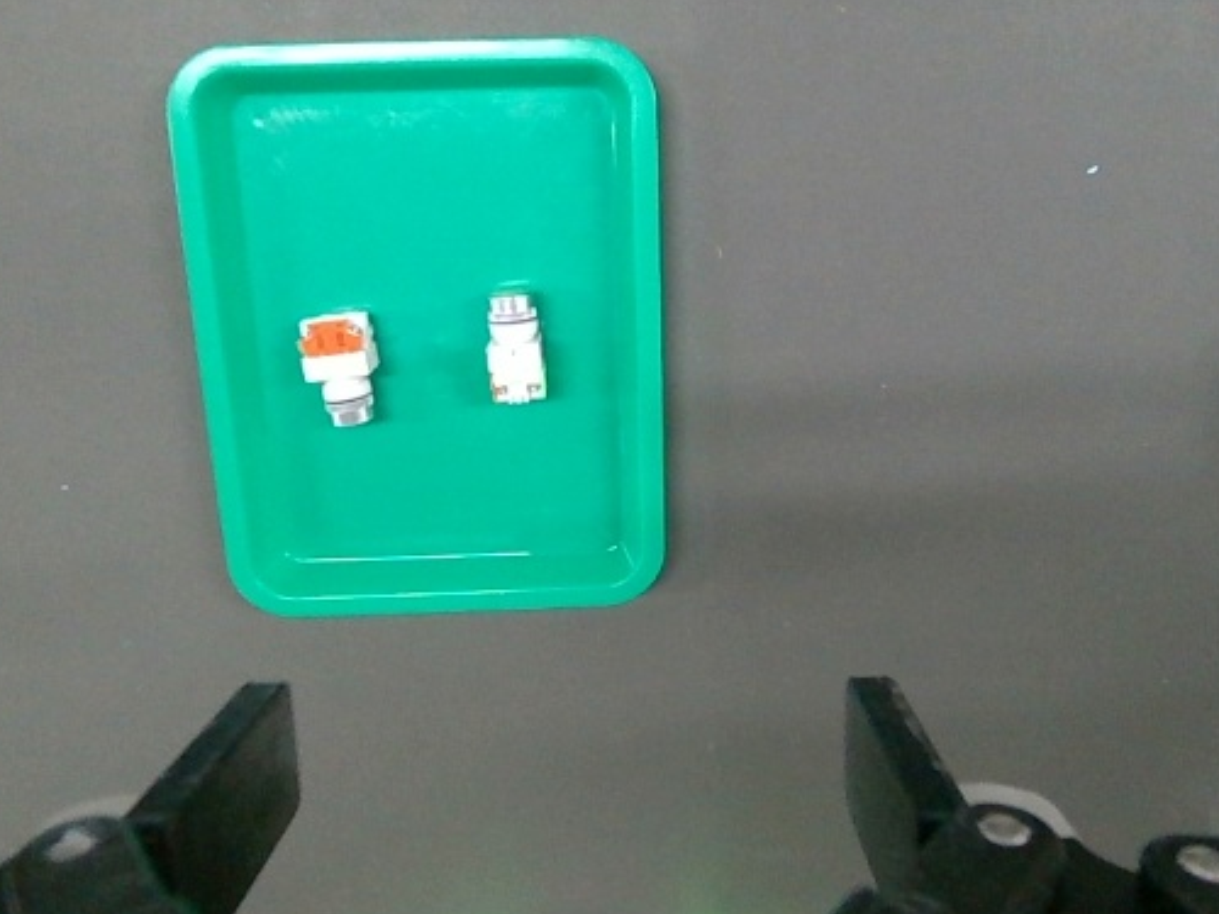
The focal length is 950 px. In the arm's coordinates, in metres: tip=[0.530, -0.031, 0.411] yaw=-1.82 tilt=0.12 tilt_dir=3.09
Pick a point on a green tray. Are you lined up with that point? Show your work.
Green tray: pixel (401, 181)
Spot straight below the gripper: (600, 350)
Offset right in the picture ≈ -0.112 m
Offset up in the picture ≈ 0.101 m
Picture right, in the arm's axes = (cos(yaw), sin(yaw)) = (cos(-1.82), sin(-1.82)) = (-0.247, -0.969)
Picture up, in the arm's axes = (-sin(yaw), cos(yaw)) = (0.969, -0.247)
Move = offset right * picture right + offset up * picture up = -0.112 * (-0.247, -0.969) + 0.101 * (0.969, -0.247) = (0.126, 0.084) m
New position = tip + move = (0.530, -0.031) + (0.126, 0.084) = (0.656, 0.053) m
Length of the move = sqrt(0.126^2 + 0.084^2) = 0.151 m
Lined up (within 0.02 m)? 0.151 >= 0.02, so no
